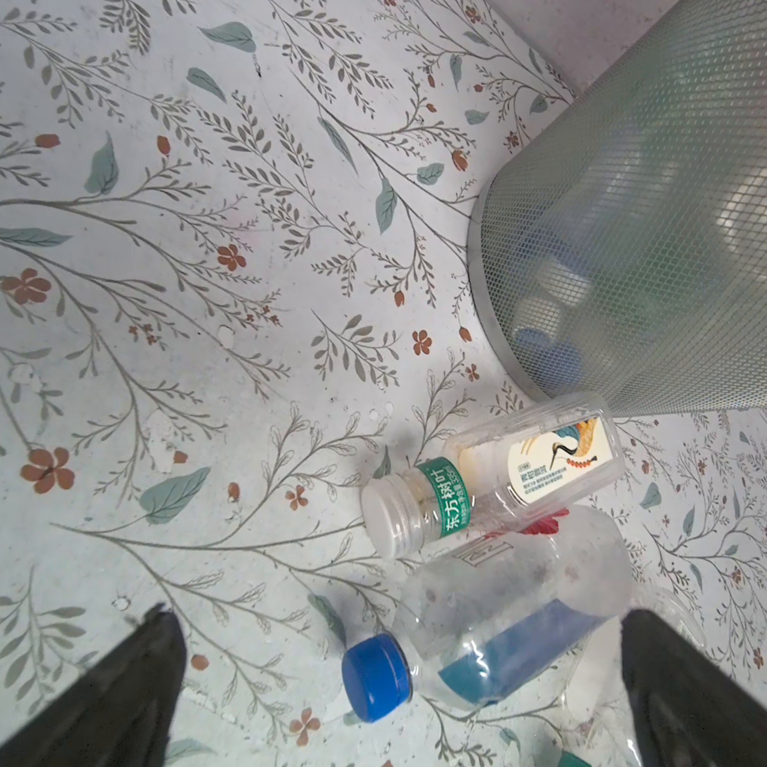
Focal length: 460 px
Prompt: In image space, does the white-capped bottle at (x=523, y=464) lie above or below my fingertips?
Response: The white-capped bottle at (x=523, y=464) appears above the fingertips in the picture.

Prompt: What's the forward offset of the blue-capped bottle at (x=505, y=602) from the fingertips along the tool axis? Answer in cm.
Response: 9.6 cm forward.

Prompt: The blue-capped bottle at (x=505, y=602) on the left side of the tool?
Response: No.

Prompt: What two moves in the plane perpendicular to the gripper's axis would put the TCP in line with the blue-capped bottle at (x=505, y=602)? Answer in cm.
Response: Aligning the claw with the blue-capped bottle at (x=505, y=602) in the tool frame takes 5.0 cm right and 11.1 cm down.

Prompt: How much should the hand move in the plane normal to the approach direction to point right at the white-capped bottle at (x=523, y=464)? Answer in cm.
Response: The sideways and vertical offset from the gripper's axis to the white-capped bottle at (x=523, y=464) is 6.7 cm right and 7.1 cm down.

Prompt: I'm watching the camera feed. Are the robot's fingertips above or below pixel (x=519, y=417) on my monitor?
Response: In the picture, the robot's fingertips are below pixel (x=519, y=417).

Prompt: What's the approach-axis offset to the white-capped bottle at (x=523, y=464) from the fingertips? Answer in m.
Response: About 0.149 m along the axis.

